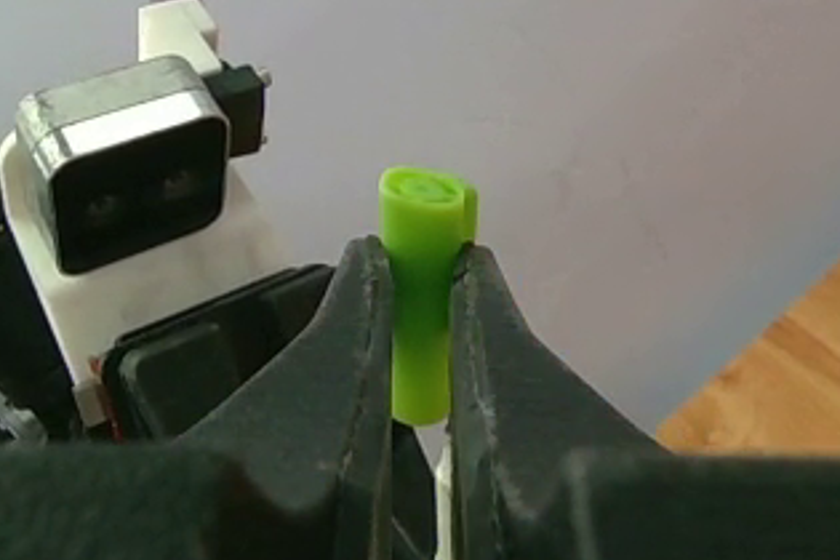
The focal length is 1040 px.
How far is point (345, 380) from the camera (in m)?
0.094
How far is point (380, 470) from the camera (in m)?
0.073
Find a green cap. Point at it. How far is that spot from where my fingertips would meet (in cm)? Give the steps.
Where the fingertips would meet: at (390, 266), depth ≈ 14.9 cm
Green cap: at (428, 209), depth ≈ 13.5 cm
Ahead = object depth − fingertip depth = 13.5 − 14.9 = -1.4 cm
Right of the fingertips ≈ 0.5 cm
Down from the fingertips ≈ -0.9 cm
Distance = √(ahead² + right² + down²) = √((-1.4)² + 0.5² + (-0.9)²) = 1.7 cm
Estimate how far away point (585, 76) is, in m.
0.802
